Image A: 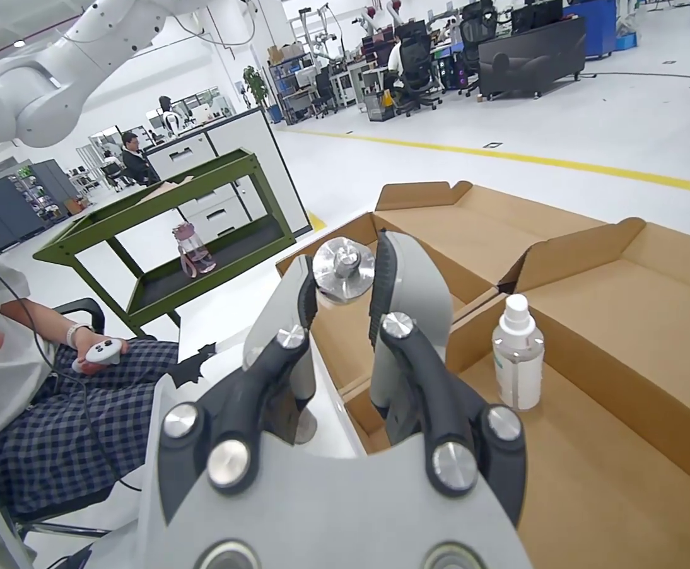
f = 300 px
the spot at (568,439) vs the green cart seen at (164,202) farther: the green cart seen at (164,202)
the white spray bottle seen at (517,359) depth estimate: 0.25 m
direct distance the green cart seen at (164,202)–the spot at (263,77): 6.40 m
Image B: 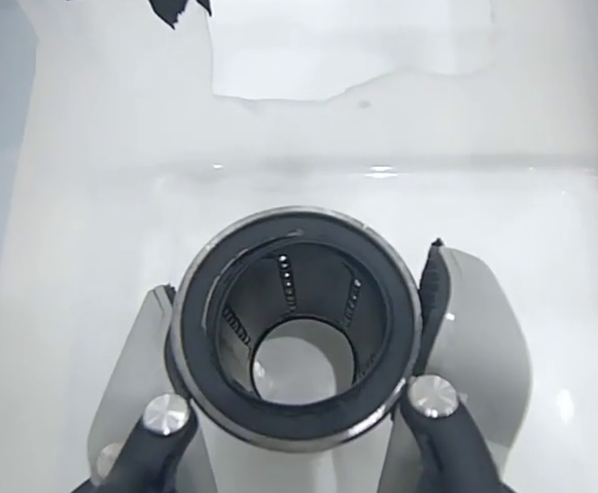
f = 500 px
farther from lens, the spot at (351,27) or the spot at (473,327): the spot at (351,27)
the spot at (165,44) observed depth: 0.14 m
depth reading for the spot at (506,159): 0.19 m
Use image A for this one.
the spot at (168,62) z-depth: 5.51 m
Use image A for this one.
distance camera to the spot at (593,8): 2.86 m
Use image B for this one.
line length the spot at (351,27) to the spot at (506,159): 0.09 m
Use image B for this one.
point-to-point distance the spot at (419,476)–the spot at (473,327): 0.03 m
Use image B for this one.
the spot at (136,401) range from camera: 0.09 m
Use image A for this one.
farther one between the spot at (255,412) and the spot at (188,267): the spot at (188,267)
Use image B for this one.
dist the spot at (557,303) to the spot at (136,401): 0.14 m
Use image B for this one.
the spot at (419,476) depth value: 0.08 m
